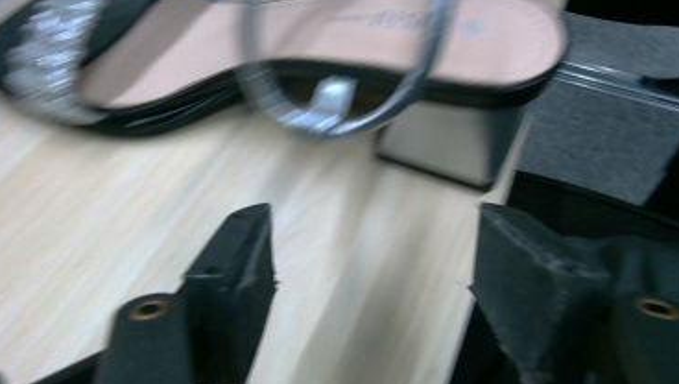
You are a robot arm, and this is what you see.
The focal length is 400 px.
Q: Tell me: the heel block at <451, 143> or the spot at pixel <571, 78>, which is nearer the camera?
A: the heel block at <451, 143>
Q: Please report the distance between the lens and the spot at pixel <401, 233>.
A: 15.5cm
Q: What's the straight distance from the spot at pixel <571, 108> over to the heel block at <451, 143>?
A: 76.7cm
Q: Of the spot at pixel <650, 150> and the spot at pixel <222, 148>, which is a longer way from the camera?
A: the spot at pixel <650, 150>
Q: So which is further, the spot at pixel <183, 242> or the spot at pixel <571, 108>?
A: the spot at pixel <571, 108>
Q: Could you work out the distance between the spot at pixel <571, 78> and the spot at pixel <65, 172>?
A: 92.5cm
